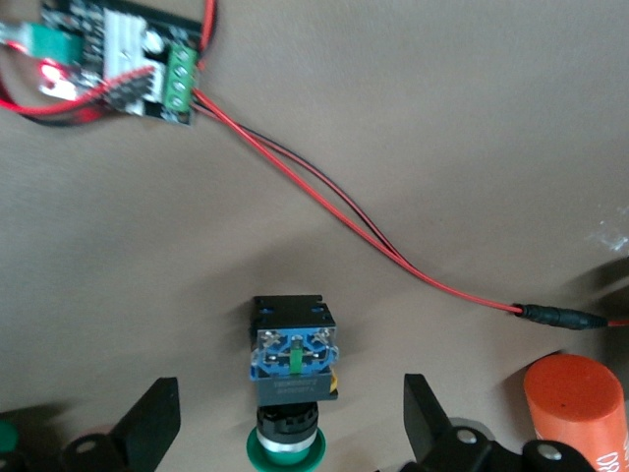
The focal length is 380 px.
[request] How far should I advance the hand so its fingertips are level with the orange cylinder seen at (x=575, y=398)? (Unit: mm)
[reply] 37 mm ahead.
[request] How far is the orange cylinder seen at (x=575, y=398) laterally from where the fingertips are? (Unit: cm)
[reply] Around 14.9 cm to the right.
